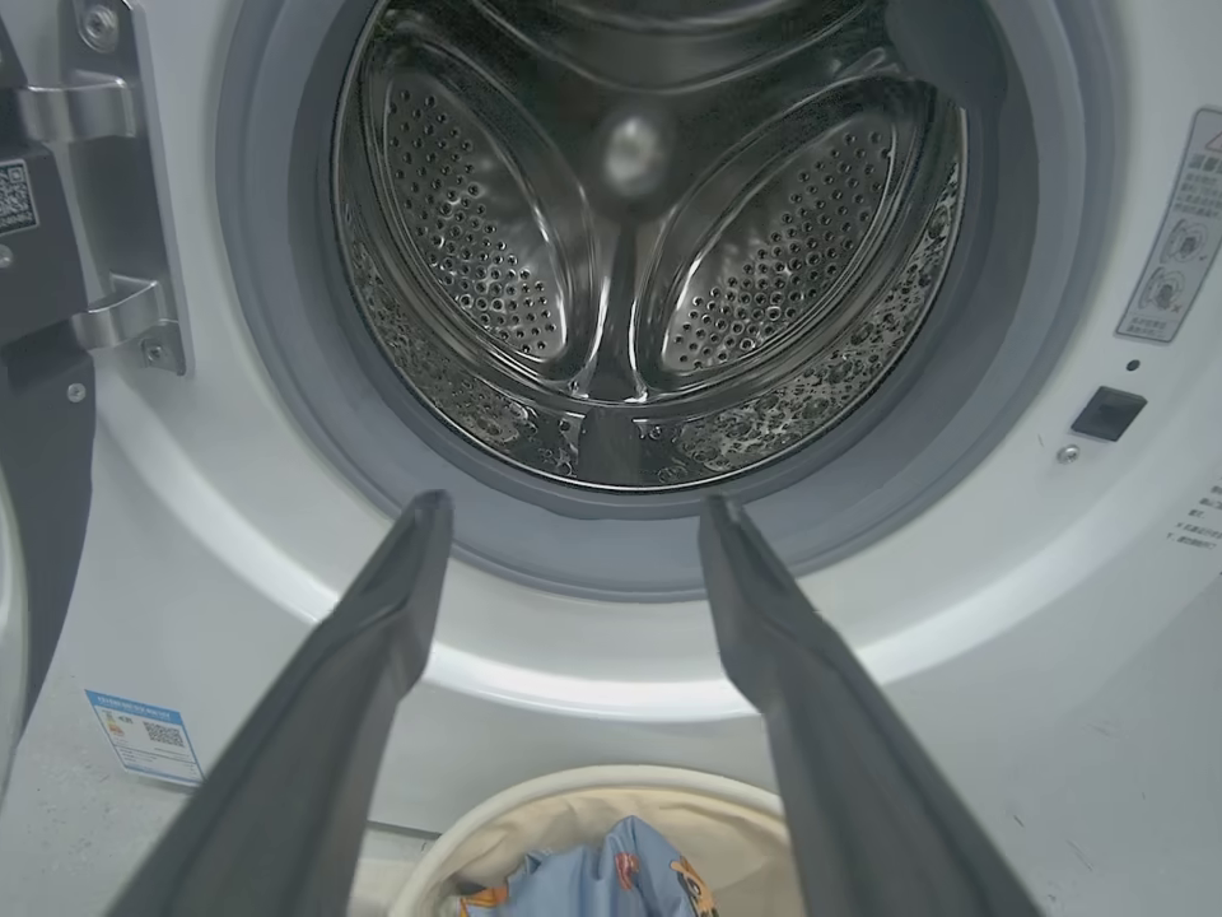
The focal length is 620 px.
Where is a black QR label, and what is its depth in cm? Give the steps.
Position in the image: (7, 182)
Endpoints: (1, 163), (15, 230)
Span in the image = sqrt((15 - 1)**2 + (230 - 163)**2) = 68 px
Actual span ~ 2.1 cm
Depth = focal length * actual span / span in the image = 620 * 2.1 / 68 = 19.1 cm
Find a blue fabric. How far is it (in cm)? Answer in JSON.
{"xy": [629, 876], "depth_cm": 34.8}
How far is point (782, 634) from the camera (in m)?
0.07
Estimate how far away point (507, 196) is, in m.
0.59
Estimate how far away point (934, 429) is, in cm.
28.5
